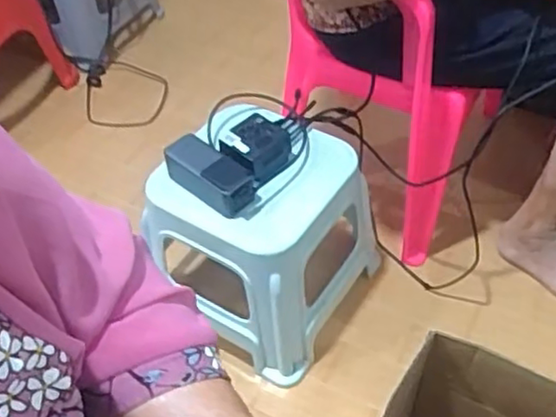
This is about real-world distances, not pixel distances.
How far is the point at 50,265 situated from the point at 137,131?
46.40 inches

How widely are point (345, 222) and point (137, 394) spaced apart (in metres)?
0.904

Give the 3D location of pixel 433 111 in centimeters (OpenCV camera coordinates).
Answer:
(22.8, -14.2, 95.6)

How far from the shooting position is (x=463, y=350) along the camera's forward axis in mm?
709

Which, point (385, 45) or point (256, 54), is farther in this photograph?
point (256, 54)

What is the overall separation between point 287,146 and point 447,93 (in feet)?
0.802

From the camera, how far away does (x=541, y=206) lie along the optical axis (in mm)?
1086

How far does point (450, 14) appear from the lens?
0.894 m

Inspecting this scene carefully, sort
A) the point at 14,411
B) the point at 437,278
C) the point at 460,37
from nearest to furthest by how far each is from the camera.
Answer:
the point at 14,411 < the point at 460,37 < the point at 437,278

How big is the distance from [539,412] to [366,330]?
1.302 ft

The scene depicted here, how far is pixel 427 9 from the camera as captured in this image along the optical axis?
0.851 m

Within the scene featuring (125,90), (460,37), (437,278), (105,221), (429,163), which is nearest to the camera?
(105,221)

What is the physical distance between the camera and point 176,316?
1.236 feet

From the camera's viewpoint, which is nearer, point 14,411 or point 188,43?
point 14,411

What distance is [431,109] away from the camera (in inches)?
37.57

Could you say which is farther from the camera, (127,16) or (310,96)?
(127,16)

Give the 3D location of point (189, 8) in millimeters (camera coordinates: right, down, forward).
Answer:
(-234, -532, 1762)

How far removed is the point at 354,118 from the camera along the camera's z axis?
1.081 m

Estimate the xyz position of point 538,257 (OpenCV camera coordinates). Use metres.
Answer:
(0.447, 0.084, 1.116)

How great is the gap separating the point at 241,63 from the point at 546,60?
34.75 inches

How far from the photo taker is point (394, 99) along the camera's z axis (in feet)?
3.311

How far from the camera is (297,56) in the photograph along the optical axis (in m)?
1.089

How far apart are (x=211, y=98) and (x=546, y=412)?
1.096 meters
